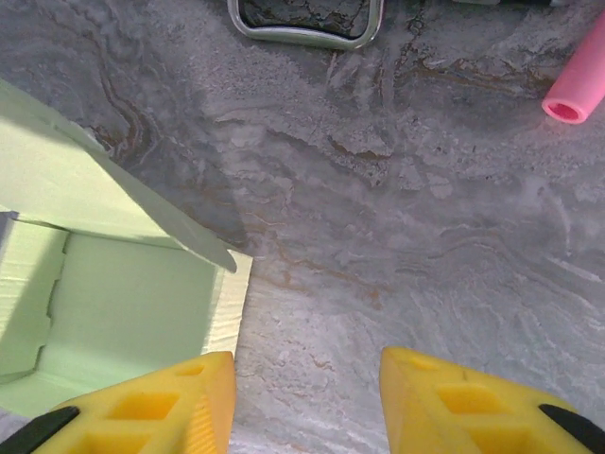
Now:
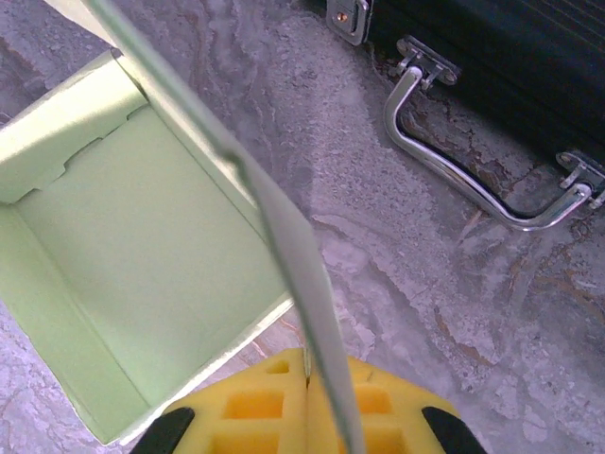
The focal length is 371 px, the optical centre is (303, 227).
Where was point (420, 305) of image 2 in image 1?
[316, 141]
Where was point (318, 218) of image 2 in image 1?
[219, 119]
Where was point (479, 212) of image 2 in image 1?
[334, 53]
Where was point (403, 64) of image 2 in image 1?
out of view
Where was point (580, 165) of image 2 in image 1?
out of view
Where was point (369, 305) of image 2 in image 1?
[278, 160]
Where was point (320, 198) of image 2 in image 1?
[217, 104]
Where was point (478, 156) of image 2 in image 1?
[318, 16]
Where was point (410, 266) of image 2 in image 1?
[298, 117]
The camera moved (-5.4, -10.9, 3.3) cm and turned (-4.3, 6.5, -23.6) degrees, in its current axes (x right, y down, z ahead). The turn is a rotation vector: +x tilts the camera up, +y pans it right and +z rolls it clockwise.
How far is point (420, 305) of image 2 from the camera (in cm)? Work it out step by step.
In image 1: (316, 141)
Lens distortion: small
With the camera's turn undone = (316, 141) rotated by (4.3, -6.5, 23.6) degrees = (315, 116)
Shift in y = 116 - 305 = -189 px
Pixels from centre = 116 - 227 = -111 px
Depth = (focal length * move down - pixels from centre * move ahead) / shift = (371 * (-10.9) - (-111) * 3.3) / (-189) = (-4043.9 - (-366.3)) / (-189) = -3677.6 / (-189) = 19.5 cm
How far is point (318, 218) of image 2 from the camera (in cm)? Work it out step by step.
In image 1: (219, 119)
Lens distortion: small
With the camera's turn undone = (219, 119) rotated by (4.3, -6.5, 23.6) degrees = (231, 50)
Shift in y = 50 - 218 = -168 px
Pixels from centre = 50 - 227 = -177 px
Depth = (focal length * move down - pixels from centre * move ahead) / shift = (371 * (-10.9) - (-177) * 3.3) / (-168) = (-4043.9 - (-584.1)) / (-168) = -3459.8 / (-168) = 20.6 cm
